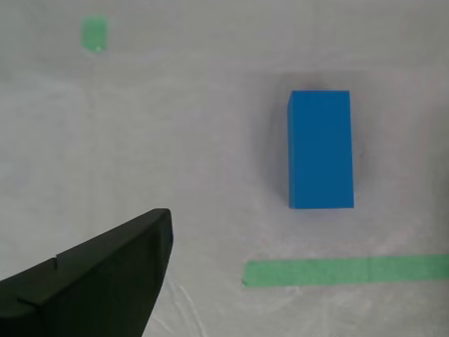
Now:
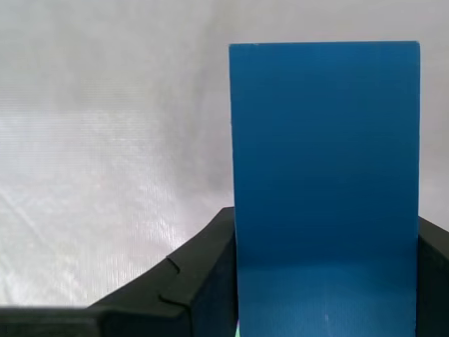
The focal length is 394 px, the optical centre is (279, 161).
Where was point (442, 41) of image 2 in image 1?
[408, 92]
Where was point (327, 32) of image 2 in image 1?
[344, 87]
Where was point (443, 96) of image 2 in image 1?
[411, 122]
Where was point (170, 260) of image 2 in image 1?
on the gripper
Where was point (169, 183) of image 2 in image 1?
[255, 172]
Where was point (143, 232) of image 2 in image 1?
[239, 201]
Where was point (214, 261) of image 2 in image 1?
on the gripper
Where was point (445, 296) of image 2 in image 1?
on the gripper
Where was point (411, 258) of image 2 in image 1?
on the gripper
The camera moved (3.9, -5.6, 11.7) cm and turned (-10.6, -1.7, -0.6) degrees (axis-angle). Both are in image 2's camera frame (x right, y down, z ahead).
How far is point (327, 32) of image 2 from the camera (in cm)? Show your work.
Match in image 1: (344, 87)
Lens distortion: small
With the camera's turn undone = (344, 87) rotated by (10.6, 1.7, 0.6) degrees = (361, 8)
Shift in x = 361 - 327 = 34 px
Pixels from centre = 361 - 279 = 82 px
Depth = (focal length * move right - pixels from centre * move ahead) / shift = (394 * 3.9 - 82 * 11.7) / 34 = (1536.6 - 959.4) / 34 = 577.2 / 34 = 17.0 cm
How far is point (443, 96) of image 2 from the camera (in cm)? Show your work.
Match in image 1: (411, 122)
Lens distortion: small
With the camera's turn undone = (411, 122) rotated by (10.6, 1.7, 0.6) degrees = (430, 47)
Shift in y = 47 - 96 = -49 px
Pixels from centre = 47 - 161 = -114 px
Depth = (focal length * move down - pixels from centre * move ahead) / shift = (394 * (-5.6) - (-114) * 11.7) / (-49) = (-2206.4 - (-1333.8)) / (-49) = -872.6 / (-49) = 17.8 cm
